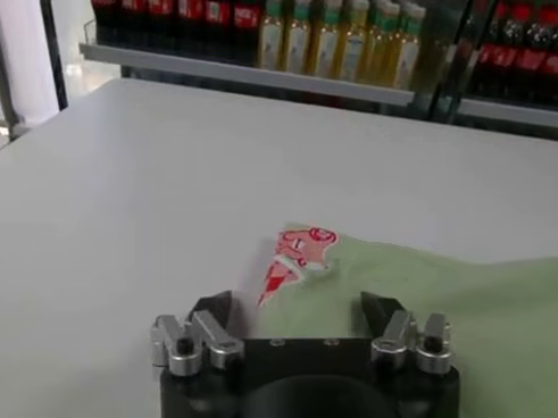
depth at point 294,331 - 20.8 centimeters
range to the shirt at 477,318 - 23.5 centimeters
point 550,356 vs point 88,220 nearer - point 550,356
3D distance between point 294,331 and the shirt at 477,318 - 12.0 centimeters
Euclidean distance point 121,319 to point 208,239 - 8.4 centimeters
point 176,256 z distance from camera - 25.1 centimeters
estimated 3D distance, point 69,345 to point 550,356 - 27.1 centimeters
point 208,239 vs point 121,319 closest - point 121,319
